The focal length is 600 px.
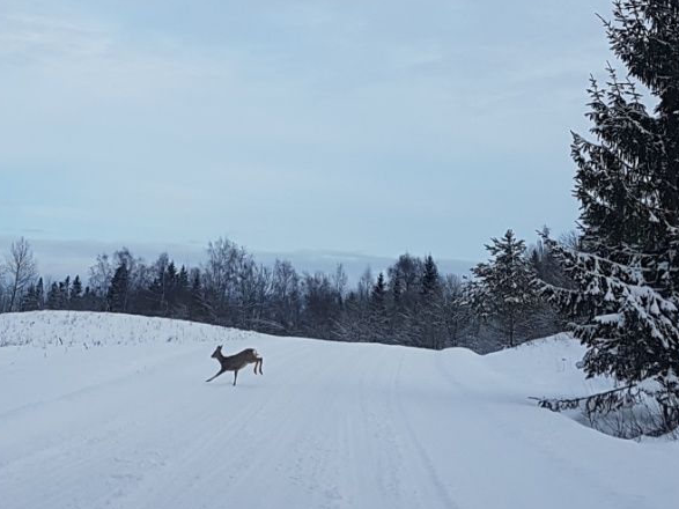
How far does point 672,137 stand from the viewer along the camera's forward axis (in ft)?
37.0

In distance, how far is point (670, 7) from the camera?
38.4 ft

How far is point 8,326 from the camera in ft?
90.5

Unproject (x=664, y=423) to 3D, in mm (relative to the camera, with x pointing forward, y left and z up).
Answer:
(10507, -5750, -2999)

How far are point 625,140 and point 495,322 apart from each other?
1704 inches

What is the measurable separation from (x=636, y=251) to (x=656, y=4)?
193 inches

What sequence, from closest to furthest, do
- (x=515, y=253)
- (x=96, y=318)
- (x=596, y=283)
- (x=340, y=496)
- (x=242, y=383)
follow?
(x=340, y=496), (x=596, y=283), (x=242, y=383), (x=96, y=318), (x=515, y=253)

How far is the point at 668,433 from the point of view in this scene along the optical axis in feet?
31.2

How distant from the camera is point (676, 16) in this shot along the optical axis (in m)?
11.7

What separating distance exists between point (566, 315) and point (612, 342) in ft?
3.13

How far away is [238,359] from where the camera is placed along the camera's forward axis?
507 inches

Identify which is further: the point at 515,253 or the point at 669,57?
the point at 515,253

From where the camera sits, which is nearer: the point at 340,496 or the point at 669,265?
the point at 340,496

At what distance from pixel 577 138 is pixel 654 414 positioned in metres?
5.75

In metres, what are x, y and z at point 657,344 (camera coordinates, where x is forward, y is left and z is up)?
(10.41, -5.57, -1.57)

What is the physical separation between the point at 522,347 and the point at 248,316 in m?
55.3

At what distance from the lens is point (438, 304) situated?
6882 centimetres

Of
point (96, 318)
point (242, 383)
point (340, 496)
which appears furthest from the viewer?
point (96, 318)

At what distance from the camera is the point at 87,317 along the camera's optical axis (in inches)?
1213

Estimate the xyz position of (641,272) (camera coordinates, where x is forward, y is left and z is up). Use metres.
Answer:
(10.81, -5.49, -0.33)

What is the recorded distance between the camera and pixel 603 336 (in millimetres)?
11357

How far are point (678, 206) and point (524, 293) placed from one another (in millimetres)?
32149
